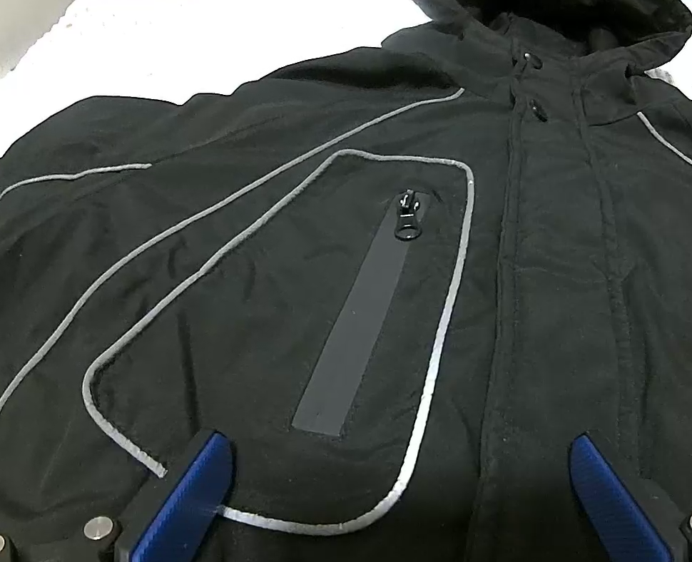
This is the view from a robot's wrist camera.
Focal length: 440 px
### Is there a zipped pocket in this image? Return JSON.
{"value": true}

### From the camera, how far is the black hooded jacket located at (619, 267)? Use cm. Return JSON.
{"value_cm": 13.0}

